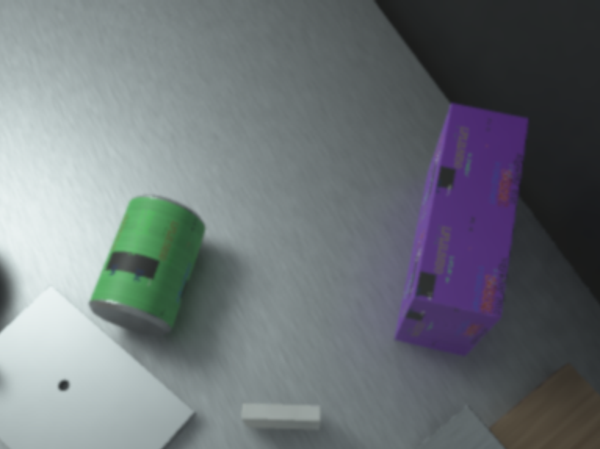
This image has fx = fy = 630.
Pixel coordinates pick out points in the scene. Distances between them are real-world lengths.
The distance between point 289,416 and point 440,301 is 16 cm.
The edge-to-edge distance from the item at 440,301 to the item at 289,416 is 10 cm.
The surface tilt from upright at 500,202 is 90°.
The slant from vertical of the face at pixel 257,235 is 90°.
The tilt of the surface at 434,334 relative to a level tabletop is 90°.
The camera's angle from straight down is 26°.
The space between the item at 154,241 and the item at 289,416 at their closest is 10 cm.
